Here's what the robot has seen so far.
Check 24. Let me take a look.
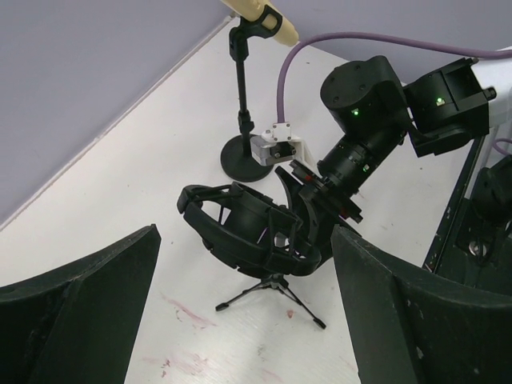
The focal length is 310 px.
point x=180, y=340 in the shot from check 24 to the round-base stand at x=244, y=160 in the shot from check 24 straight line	0.35 metres
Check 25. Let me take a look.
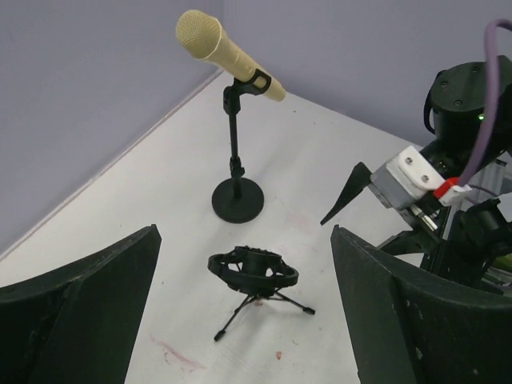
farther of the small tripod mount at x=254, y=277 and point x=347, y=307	the small tripod mount at x=254, y=277
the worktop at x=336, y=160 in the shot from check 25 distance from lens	0.78 metres
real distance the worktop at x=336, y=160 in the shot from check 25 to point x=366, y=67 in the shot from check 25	0.25 metres
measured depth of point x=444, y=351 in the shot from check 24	0.06 metres
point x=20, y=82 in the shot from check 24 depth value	0.52 metres
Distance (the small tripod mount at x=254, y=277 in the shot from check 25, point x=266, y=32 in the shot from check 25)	0.77 metres
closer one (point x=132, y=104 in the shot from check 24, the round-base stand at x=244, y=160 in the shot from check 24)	the round-base stand at x=244, y=160 in the shot from check 24
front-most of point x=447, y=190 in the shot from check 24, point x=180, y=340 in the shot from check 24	point x=180, y=340 in the shot from check 24
